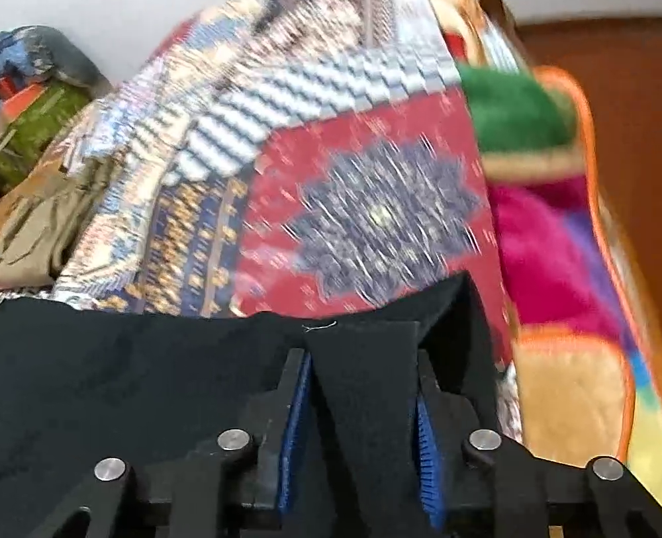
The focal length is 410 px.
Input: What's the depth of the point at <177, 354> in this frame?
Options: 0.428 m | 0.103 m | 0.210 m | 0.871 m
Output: 0.210 m
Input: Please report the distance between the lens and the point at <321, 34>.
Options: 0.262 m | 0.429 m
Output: 0.429 m
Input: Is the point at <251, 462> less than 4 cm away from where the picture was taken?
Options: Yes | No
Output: No
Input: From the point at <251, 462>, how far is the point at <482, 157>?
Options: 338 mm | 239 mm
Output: 239 mm
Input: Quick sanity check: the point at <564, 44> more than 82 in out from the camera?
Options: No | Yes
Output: No
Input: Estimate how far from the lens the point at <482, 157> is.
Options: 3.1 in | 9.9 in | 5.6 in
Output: 9.9 in
